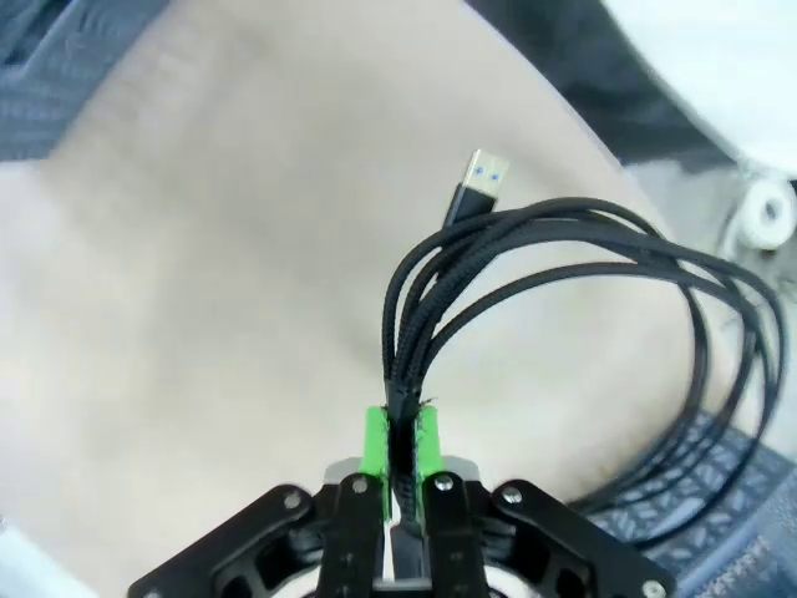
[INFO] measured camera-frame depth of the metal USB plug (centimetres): 13.1
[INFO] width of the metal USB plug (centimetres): 1.2
